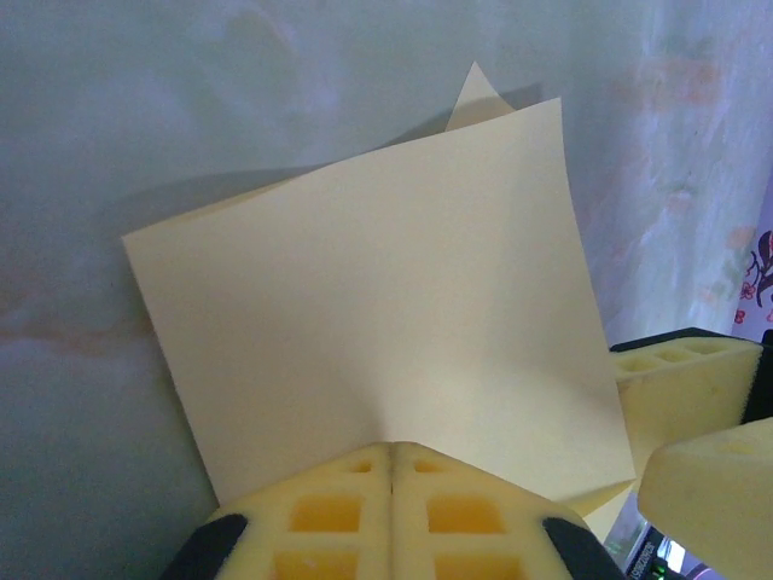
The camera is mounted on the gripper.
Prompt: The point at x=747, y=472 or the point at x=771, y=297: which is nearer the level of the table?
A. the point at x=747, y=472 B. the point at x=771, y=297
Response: B

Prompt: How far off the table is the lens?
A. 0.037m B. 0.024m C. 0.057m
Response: C

